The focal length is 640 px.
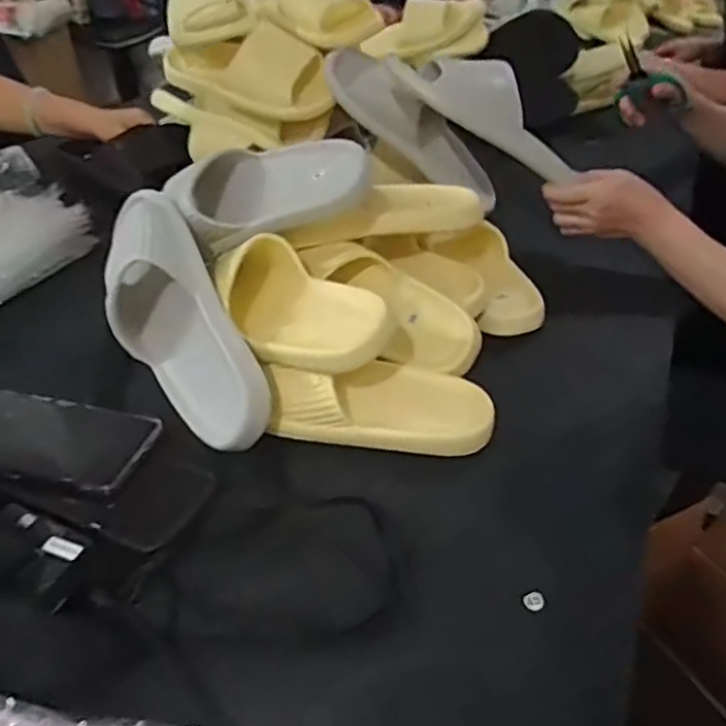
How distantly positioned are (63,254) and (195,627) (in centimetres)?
52.3

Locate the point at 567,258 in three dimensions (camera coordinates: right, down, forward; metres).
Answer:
(0.253, -0.129, 0.792)

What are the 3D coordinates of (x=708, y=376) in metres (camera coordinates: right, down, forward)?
(0.529, 0.021, 0.979)

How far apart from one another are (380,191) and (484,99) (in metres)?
0.158

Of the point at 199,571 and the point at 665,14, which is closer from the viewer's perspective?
the point at 199,571

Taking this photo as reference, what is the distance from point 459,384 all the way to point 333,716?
28.9cm

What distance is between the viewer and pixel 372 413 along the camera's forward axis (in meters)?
0.549

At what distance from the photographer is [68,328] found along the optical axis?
660mm

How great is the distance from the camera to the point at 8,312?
68.0cm

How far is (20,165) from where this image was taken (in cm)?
74.7

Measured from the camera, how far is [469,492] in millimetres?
493

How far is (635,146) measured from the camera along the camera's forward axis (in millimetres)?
1055

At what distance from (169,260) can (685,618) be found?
1068 mm

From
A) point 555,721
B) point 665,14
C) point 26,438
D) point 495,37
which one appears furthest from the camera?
point 665,14

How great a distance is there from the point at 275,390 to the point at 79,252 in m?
0.388

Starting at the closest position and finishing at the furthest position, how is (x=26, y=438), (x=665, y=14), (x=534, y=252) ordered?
1. (x=26, y=438)
2. (x=534, y=252)
3. (x=665, y=14)

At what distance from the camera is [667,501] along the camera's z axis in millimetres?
1108

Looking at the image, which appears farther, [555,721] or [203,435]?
[203,435]

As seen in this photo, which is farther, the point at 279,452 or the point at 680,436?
the point at 680,436

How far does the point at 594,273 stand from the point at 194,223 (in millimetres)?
479

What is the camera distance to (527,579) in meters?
0.444

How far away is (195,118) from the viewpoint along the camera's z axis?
0.873 m

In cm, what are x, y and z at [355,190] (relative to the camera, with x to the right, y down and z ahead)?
(-0.7, -15.8, 58.6)
